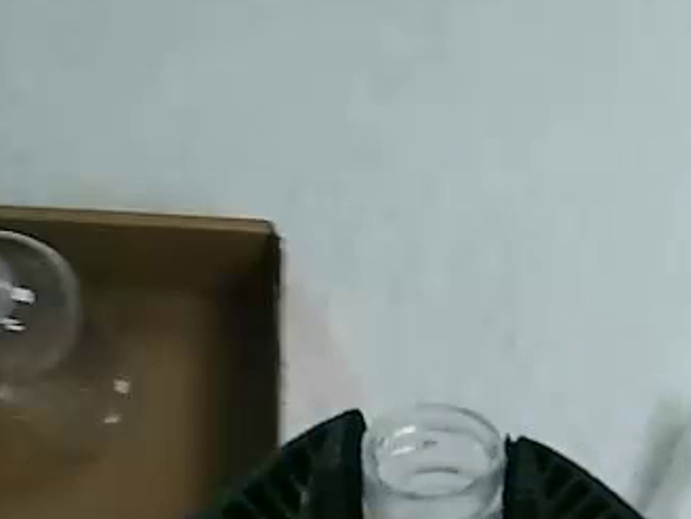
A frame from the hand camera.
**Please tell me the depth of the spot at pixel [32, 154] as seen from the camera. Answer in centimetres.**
33.2 cm.

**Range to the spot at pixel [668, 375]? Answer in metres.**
It's about 0.313 m away.

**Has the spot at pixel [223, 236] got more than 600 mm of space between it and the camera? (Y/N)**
N

